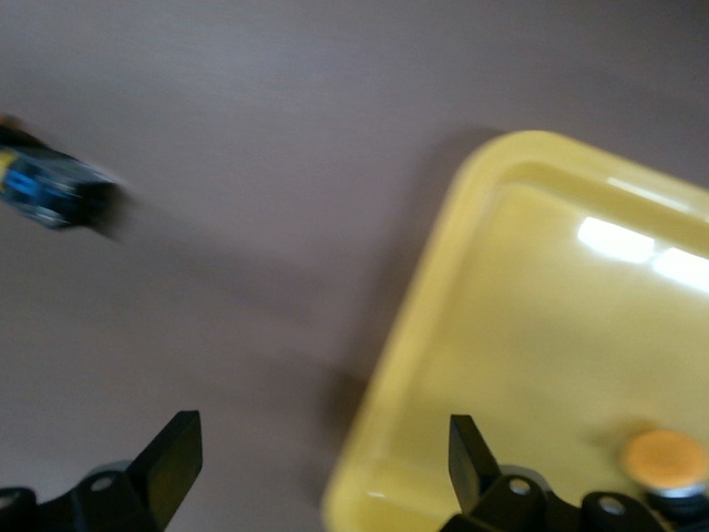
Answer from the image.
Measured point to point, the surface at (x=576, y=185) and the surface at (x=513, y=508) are 17.8 cm apart.
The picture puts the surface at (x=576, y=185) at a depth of 22.3 cm.
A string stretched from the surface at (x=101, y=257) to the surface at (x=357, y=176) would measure 16.5 cm.
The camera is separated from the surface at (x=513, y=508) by 9.7 cm.
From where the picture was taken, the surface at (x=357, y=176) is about 24.2 cm away.
